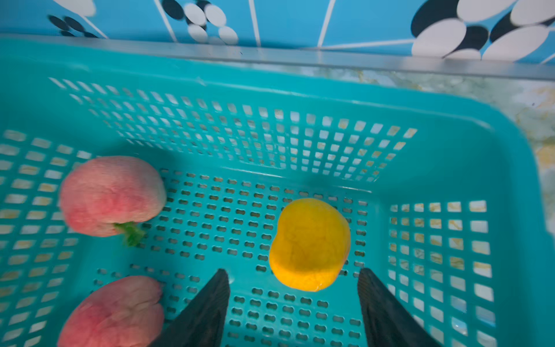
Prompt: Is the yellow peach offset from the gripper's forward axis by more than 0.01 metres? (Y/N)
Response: Y

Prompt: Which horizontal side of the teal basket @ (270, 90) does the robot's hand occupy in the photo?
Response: right

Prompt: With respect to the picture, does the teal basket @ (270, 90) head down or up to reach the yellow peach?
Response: down

